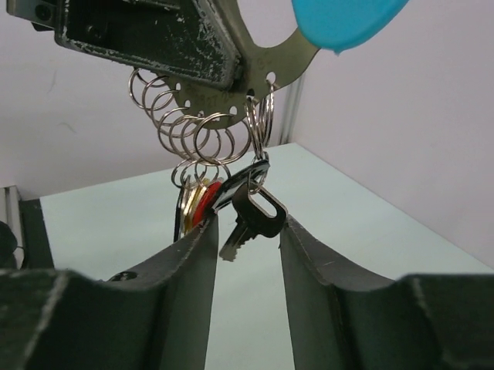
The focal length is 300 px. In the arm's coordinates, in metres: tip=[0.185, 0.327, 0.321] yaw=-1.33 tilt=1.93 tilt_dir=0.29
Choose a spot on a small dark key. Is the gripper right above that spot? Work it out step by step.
Small dark key: pixel (255, 223)
Going straight down, the gripper lands at: (248, 221)
Offset right in the image ≈ 0.003 m
Offset up in the image ≈ -0.004 m
Image right, in the arm's axes = (cos(yaw), sin(yaw)) = (cos(-1.33), sin(-1.33)) = (0.238, -0.971)
Image up, in the arm's axes = (-sin(yaw), cos(yaw)) = (0.971, 0.238)
Move = offset right × image right + offset up × image up = 0.003 × (0.238, -0.971) + (-0.004) × (0.971, 0.238) = (-0.003, -0.004) m
Target = tip + move = (0.185, 0.327) + (-0.003, -0.004) = (0.182, 0.323) m
Length of the move = √((-0.003)² + (-0.004)²) = 0.005 m
Lined up (within 0.02 m)? 0.005 < 0.02, so yes
